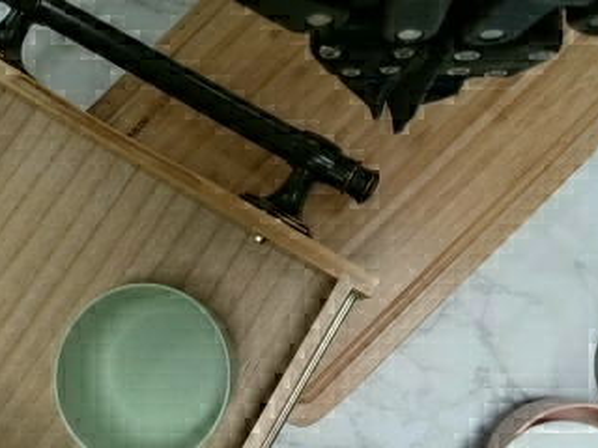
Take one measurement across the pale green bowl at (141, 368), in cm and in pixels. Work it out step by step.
Actual size ≈ 11.7 cm
Opposite edges: (55, 365), (234, 365)
Size in the image = 234 - 55 = 179 px
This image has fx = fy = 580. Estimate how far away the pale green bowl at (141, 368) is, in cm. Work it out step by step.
Depth = focal length * actual size / size in the image = 580 * 11.7 / 179 = 37.9 cm
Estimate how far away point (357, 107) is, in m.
0.441
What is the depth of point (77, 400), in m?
0.378
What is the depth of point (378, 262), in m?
0.423
